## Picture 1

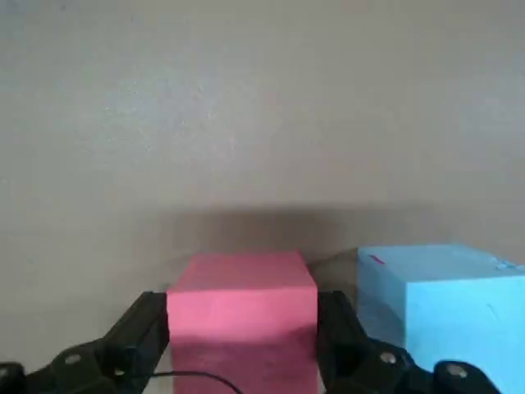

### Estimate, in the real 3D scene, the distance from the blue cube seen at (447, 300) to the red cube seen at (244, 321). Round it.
8cm.

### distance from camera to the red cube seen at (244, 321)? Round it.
12cm.

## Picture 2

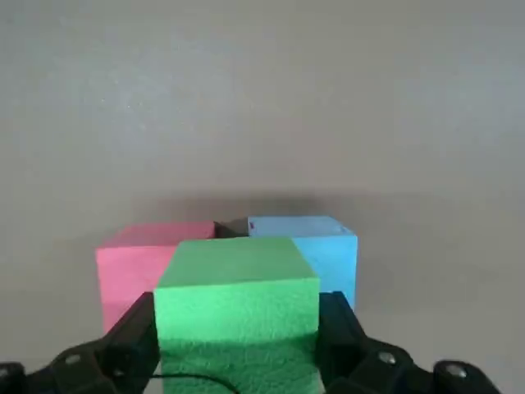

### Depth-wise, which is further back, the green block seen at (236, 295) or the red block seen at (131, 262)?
The red block.

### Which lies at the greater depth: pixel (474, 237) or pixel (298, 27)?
Pixel (474, 237).

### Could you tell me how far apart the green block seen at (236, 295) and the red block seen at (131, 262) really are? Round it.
9cm.

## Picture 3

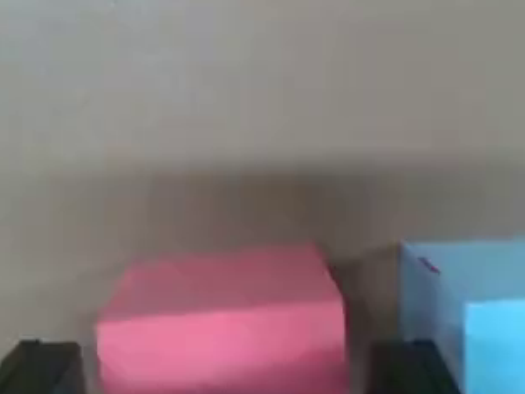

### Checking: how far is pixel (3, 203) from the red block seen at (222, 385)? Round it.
10cm.

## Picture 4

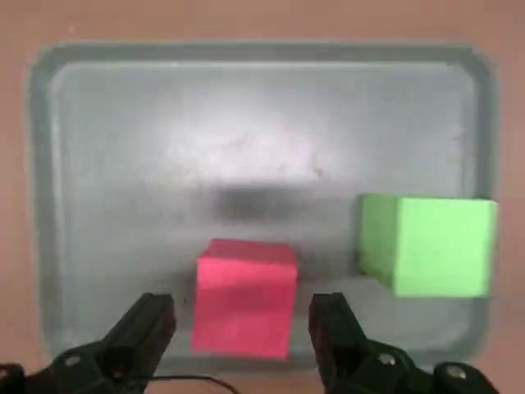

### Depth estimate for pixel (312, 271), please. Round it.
26cm.

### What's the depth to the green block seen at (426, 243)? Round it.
20cm.

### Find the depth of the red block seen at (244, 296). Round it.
19cm.

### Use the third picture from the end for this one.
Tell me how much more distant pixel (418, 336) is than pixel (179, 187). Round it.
4cm.

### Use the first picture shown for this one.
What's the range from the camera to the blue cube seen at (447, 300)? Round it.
13cm.

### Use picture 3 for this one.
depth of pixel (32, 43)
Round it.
20cm.

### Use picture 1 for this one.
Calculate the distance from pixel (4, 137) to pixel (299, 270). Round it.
17cm.

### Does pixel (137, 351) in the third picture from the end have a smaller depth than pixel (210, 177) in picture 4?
Yep.

